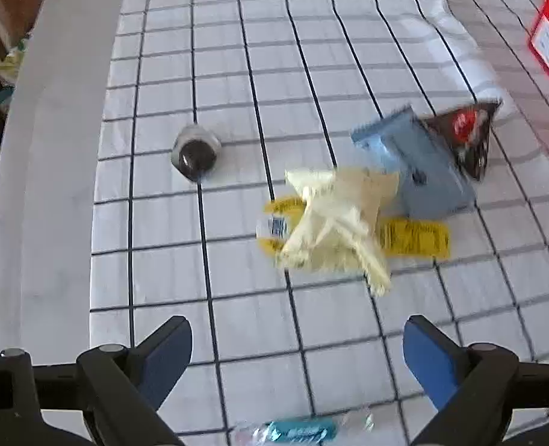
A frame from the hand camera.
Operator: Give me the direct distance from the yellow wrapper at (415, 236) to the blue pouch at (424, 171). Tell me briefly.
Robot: Close to 1.9 in.
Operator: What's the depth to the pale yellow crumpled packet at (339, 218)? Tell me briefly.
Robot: About 9.1 in.
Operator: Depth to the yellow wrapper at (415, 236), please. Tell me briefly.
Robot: That's 10.7 in.
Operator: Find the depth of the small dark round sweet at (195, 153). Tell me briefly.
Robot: Somewhere near 11.9 in.
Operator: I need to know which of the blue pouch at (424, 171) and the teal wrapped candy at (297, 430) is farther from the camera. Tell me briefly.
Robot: Probably the blue pouch.
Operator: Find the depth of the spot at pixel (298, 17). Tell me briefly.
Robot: Depth: 16.0 in.
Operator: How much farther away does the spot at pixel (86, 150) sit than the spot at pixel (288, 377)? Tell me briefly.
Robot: 3.1 in farther.
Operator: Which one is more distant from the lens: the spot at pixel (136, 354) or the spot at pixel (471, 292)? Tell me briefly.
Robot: The farther one is the spot at pixel (471, 292).
